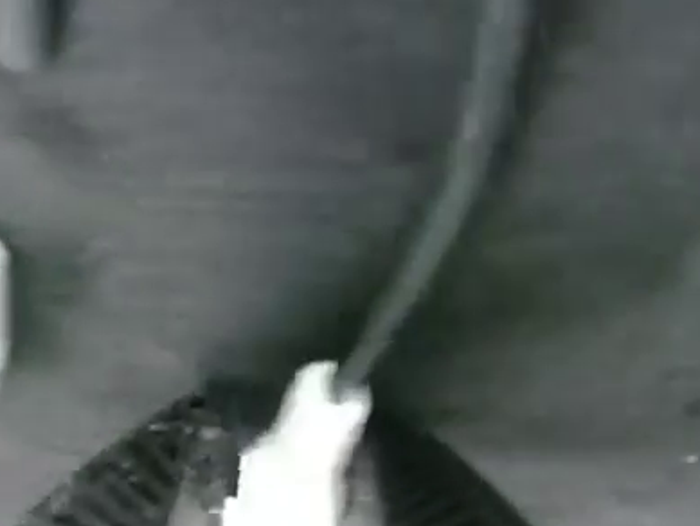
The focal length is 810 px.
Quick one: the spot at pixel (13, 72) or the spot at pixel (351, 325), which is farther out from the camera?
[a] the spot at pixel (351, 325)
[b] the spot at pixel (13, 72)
a
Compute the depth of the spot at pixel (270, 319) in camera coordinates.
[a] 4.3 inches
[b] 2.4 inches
a
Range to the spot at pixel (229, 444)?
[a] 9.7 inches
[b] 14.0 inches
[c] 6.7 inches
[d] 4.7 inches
d
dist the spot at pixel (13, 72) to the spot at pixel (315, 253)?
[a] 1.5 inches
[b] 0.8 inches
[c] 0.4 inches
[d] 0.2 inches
a
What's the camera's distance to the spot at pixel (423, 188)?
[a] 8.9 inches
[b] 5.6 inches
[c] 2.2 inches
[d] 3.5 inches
d
